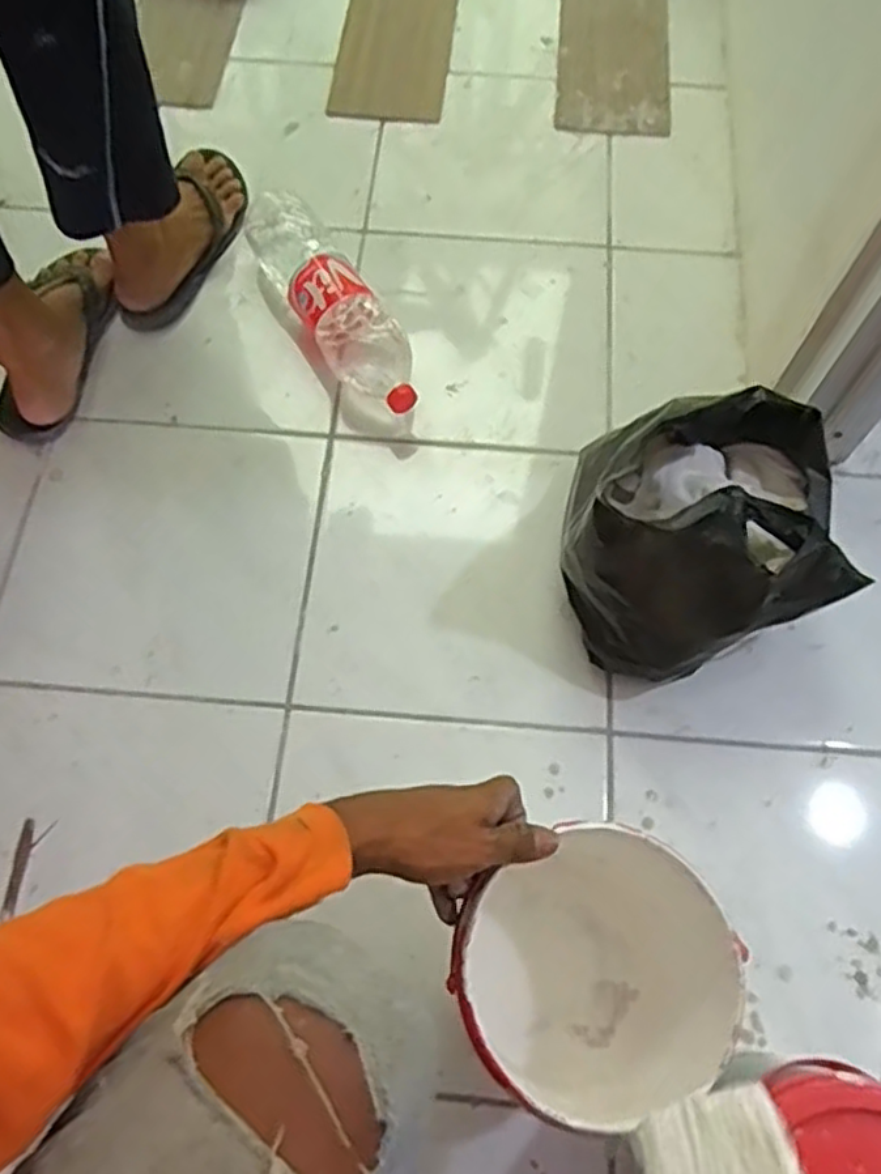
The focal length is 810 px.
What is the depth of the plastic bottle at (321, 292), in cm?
90.4
